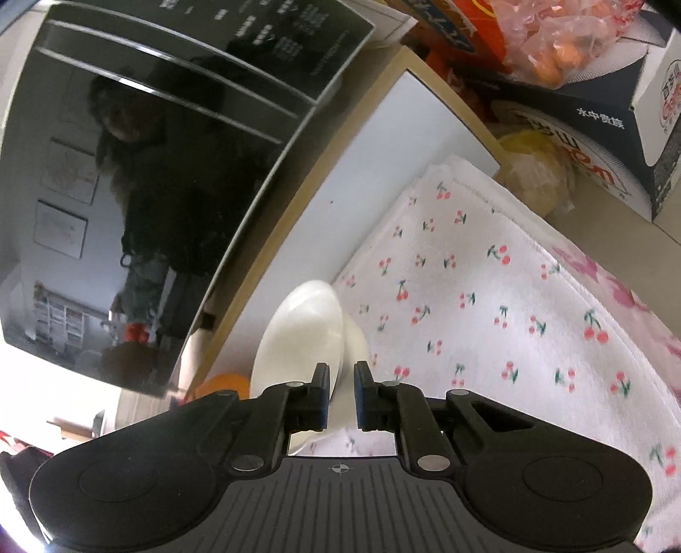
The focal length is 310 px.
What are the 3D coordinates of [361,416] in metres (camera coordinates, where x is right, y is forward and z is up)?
(0.007, 0.094, -0.038)

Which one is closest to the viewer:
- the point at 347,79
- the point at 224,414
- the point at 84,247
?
the point at 224,414

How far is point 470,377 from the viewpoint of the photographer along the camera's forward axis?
17.8cm

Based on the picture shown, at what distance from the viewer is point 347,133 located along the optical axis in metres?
0.25

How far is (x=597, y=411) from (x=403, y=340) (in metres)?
0.15

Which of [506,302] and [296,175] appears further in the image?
[296,175]

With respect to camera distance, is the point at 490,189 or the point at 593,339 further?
the point at 490,189

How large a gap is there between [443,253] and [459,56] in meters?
0.38

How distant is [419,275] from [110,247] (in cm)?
25.8

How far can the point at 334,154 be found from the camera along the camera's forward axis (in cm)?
26.5

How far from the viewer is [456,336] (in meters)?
0.20

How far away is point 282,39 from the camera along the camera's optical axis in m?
0.15

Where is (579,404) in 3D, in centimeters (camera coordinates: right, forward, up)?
(11.7, 11.7, -5.4)

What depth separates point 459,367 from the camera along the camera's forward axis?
187mm

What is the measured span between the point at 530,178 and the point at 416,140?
239 mm

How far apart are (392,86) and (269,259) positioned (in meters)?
0.20

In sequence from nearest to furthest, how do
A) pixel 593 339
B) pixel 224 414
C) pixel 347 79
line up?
pixel 224 414 → pixel 593 339 → pixel 347 79

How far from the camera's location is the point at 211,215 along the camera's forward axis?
0.23m

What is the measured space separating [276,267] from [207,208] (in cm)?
11.2

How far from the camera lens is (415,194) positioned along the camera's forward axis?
10.35 inches

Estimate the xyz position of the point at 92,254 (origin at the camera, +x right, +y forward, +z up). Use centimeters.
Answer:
(-21.5, 21.2, 3.4)

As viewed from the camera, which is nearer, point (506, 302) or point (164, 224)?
point (506, 302)

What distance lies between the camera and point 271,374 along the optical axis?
7.32 inches
